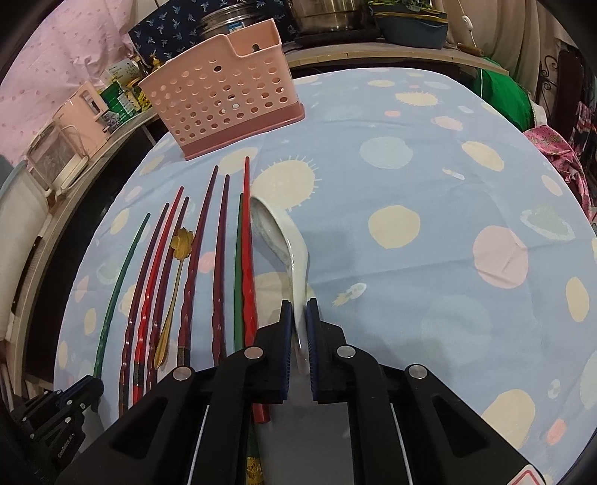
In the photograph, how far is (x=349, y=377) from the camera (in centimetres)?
6.5

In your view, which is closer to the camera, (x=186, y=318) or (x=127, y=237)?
(x=186, y=318)

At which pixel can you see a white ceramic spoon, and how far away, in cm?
[278, 235], 15.2 cm

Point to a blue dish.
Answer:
(410, 18)

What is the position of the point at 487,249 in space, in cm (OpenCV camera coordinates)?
(12.0, -0.1, 11.2)

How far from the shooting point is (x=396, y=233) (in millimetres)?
139

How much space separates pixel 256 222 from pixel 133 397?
17.4 centimetres

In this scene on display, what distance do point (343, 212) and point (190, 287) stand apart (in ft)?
0.409

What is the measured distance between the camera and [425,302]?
11.1cm

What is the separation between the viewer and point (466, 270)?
11.1 centimetres

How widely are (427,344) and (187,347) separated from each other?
0.146m

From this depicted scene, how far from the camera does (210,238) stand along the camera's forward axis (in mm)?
183

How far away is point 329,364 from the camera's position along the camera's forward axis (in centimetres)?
6.9

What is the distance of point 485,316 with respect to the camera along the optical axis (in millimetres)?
94

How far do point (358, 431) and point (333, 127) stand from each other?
0.259 meters

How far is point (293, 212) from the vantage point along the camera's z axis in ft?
0.566

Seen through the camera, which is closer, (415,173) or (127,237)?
(415,173)

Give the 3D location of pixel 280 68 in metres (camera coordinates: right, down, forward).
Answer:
(-0.023, -0.209, 0.203)

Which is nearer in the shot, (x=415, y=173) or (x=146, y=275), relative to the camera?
(x=415, y=173)
